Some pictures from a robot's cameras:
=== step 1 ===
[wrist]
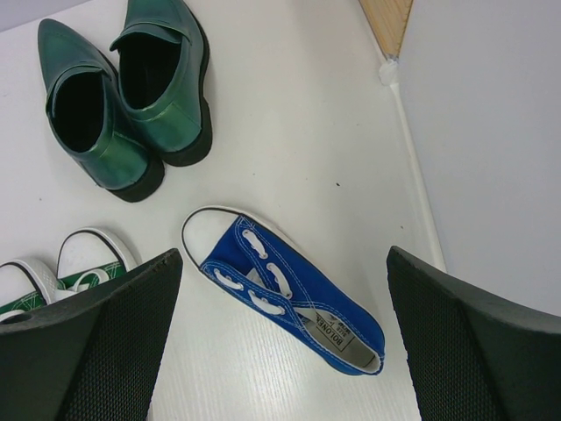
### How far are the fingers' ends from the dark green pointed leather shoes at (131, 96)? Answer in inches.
12.6

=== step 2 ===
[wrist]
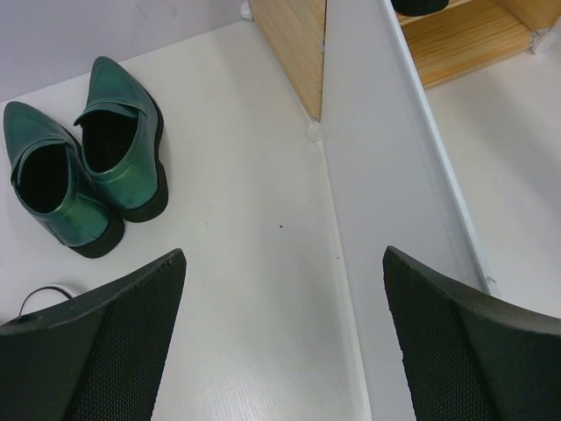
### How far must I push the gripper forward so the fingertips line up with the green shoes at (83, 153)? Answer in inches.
9.8

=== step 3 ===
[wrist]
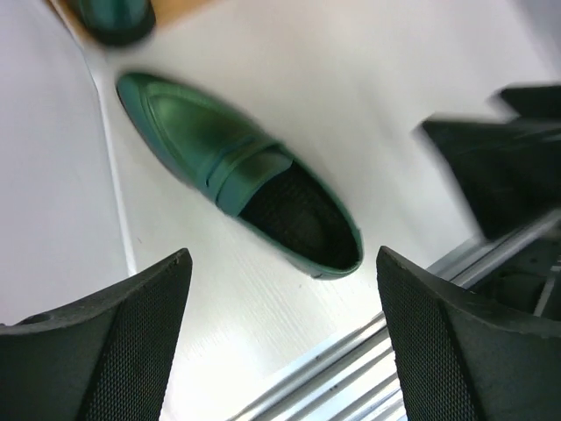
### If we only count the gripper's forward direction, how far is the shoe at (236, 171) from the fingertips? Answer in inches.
5.9

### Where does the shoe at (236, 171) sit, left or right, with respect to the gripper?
left

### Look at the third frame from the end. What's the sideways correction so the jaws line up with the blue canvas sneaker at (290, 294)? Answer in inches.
right 0.2

